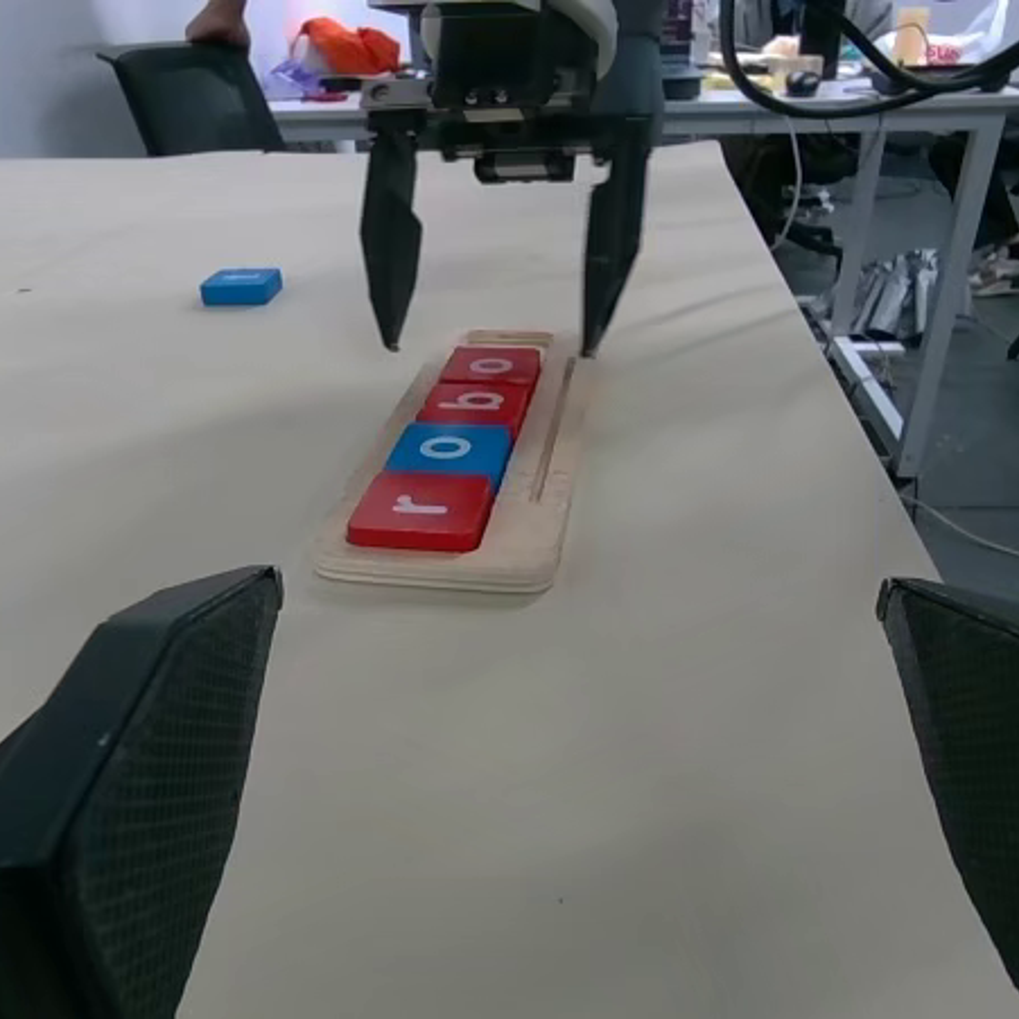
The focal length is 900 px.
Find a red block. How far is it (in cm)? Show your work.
Position in the image: (405, 509)
Edges: (356, 508), (490, 514)
Apparent size = sqrt((490 - 356)^2 + (514 - 508)^2) = 134 px
Physical size ≈ 3.2 cm
Depth = focal length * physical size / apparent size = 900 * 3.2 / 134 = 21.5 cm
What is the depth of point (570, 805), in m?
0.144
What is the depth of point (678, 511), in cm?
22.5
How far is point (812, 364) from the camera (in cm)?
30.3
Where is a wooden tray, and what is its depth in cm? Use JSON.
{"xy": [520, 552], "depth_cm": 20.0}
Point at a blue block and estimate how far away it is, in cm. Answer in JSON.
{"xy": [439, 450], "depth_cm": 23.7}
